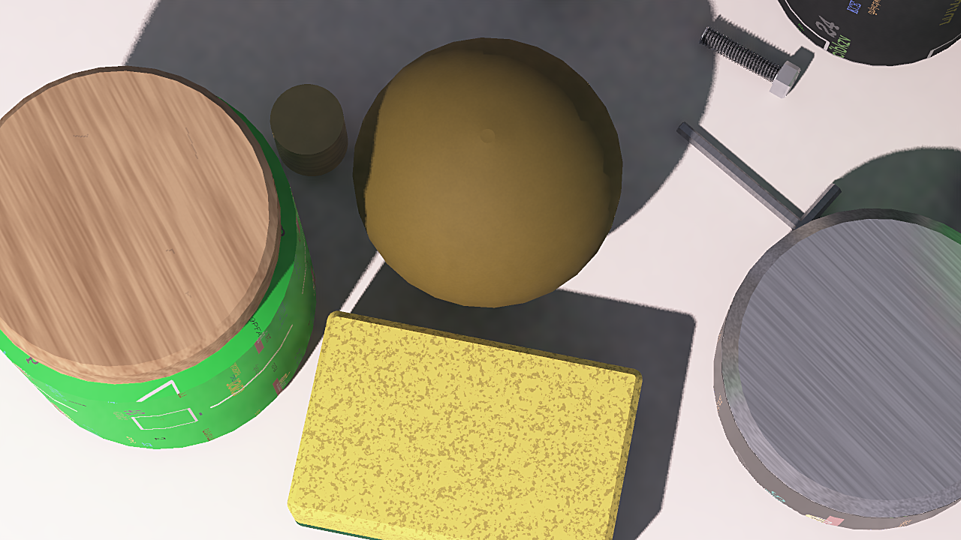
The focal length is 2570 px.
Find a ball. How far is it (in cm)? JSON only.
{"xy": [487, 172], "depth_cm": 66.1}
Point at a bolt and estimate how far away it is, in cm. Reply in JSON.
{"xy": [751, 61], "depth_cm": 73.7}
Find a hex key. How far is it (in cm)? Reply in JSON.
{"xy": [754, 186], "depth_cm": 73.1}
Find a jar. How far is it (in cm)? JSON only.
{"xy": [149, 258], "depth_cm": 62.7}
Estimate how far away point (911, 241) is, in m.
0.695
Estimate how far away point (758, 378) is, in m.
0.687
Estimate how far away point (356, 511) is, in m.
0.685
